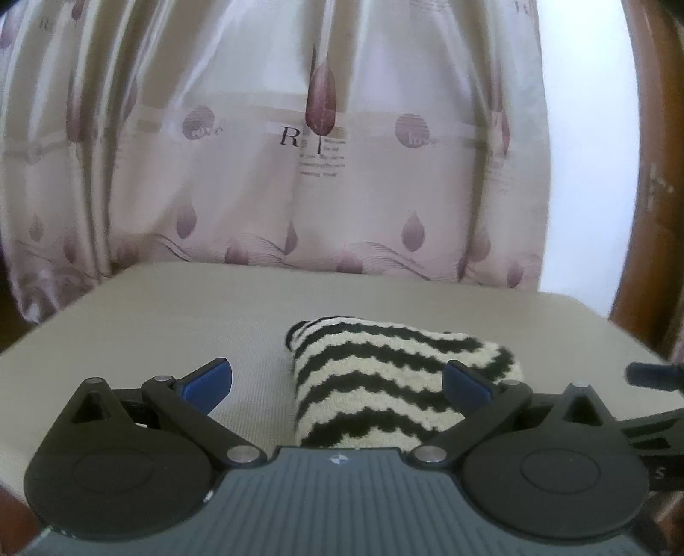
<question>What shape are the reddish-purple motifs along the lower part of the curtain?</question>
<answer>Leaf or teardrop shapes</answer>
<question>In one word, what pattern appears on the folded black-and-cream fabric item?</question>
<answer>Stripes</answer>
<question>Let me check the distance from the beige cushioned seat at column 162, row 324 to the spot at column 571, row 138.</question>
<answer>1006 mm</answer>
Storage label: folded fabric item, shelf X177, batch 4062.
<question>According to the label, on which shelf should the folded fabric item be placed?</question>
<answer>The folded fabric item should be placed on shelf X177.</answer>
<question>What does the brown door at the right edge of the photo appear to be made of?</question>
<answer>Apparently wood</answer>
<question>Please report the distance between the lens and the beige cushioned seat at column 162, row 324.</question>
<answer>405 mm</answer>
